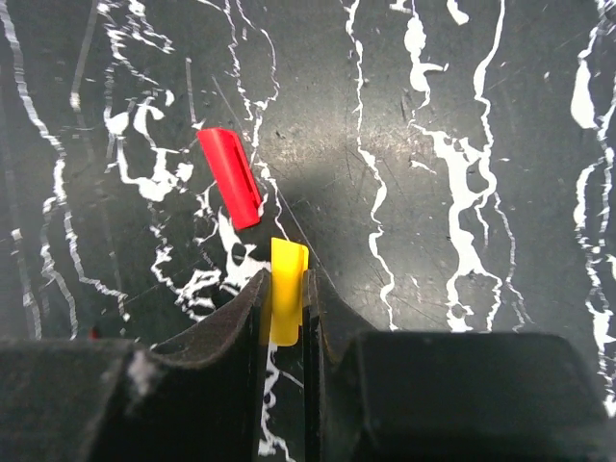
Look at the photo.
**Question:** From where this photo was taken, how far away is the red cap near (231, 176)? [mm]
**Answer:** 149 millimeters or so.

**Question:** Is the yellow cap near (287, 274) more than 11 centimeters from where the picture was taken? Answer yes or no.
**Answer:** Yes

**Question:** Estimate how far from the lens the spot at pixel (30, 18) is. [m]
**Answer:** Maybe 0.151 meters.

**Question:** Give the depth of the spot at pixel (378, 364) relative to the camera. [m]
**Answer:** Approximately 0.033 meters.

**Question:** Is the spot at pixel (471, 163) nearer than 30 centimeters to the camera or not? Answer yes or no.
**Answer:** Yes

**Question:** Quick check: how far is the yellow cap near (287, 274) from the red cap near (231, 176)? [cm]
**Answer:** It comes to 4.4 centimeters.

